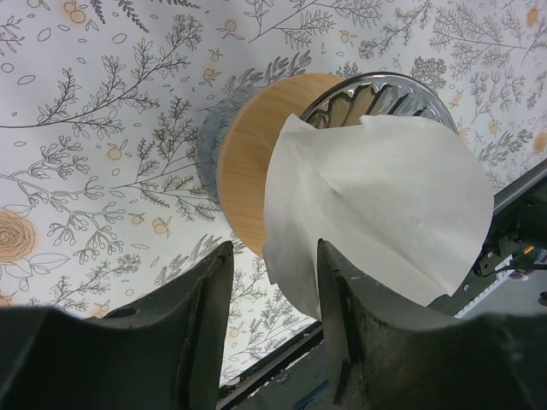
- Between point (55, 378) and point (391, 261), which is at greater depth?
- point (391, 261)
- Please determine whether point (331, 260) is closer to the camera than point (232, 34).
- yes
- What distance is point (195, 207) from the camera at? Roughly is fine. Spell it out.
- two hundred eighty-eight millimetres
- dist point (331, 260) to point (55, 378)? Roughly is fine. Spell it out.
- ninety-three millimetres
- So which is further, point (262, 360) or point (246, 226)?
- point (262, 360)
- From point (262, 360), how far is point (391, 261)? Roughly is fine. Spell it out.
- two hundred fifty-six millimetres
